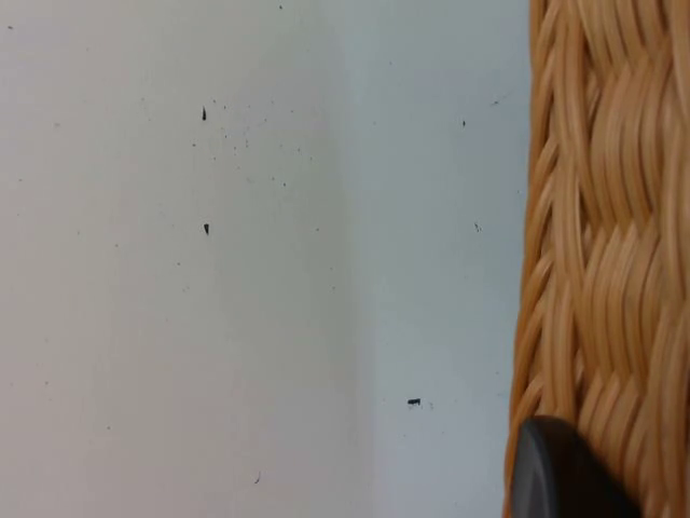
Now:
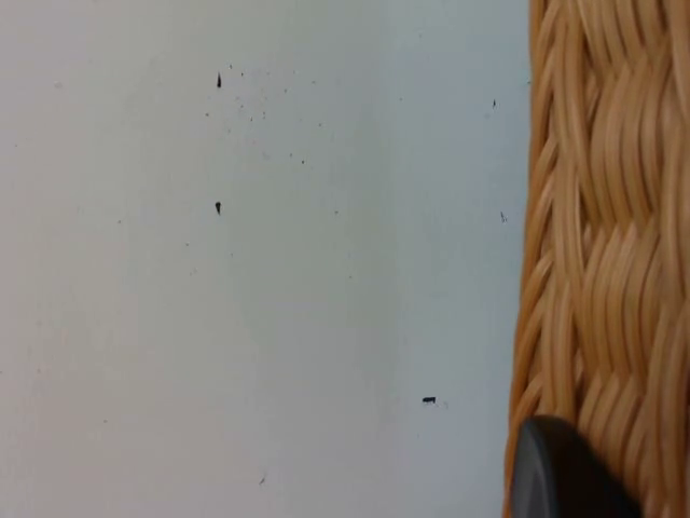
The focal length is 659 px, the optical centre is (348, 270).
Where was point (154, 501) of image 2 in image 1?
[154, 502]
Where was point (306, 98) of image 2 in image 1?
[286, 126]
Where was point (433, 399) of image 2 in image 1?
[418, 401]
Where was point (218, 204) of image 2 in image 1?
[206, 225]
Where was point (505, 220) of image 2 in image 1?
[480, 232]
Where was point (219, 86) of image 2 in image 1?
[204, 119]
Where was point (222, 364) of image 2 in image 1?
[214, 373]
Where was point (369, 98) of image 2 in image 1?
[344, 124]
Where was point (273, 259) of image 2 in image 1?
[259, 275]
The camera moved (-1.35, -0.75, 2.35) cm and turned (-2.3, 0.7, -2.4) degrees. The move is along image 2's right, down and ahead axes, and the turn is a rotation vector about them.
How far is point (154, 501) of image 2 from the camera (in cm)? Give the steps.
Match in image 1: (154, 502)
Lens distortion: small
Without the rotation = (154, 502) rotated by (2.3, -0.7, 2.4) degrees = (139, 465)
Shift in y = 465 - 501 = -36 px
Pixels from centre = 465 - 270 = 195 px
Depth = (focal length × move down - pixels from centre × move ahead) / shift = (659 × (-0.75) - 195 × 2.35) / (-36) = (-494.25 - 458.25) / (-36) = -952.5 / (-36) = 26.5 cm
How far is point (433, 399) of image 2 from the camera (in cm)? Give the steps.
Match in image 1: (418, 401)
Lens distortion: small
Without the rotation = (418, 401) rotated by (2.3, -0.7, 2.4) degrees = (404, 376)
Shift in x = 404 - 433 = -29 px
Pixels from centre = 404 - 348 = 56 px
Depth = (focal length × move right - pixels from centre × move ahead) / shift = (659 × (-1.35) - 56 × 2.35) / (-29) = (-889.65 - 131.6) / (-29) = -1021.25 / (-29) = 35.2 cm
